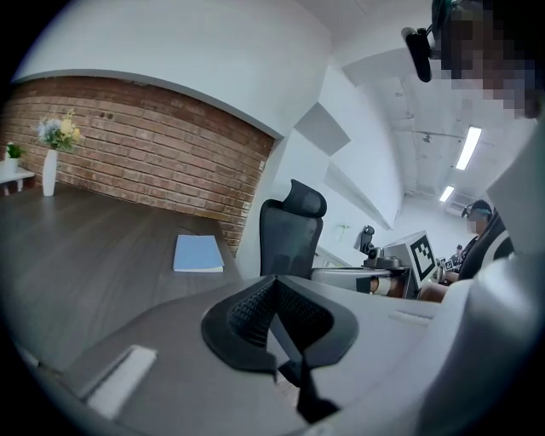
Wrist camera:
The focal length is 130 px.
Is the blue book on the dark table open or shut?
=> The blue book is lying shut on the table.
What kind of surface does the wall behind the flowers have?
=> It is covered in reddish-brown bricks with visible joints between them.
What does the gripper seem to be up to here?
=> It seems to be working at the table, perhaps about to handle the blue book, though it isn't holding it yet.
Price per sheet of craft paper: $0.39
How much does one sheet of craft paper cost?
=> One sheet of craft paper costs $0.39.
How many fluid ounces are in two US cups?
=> 16 fluid ounces
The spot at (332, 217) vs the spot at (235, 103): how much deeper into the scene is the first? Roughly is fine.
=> 0.98 meters
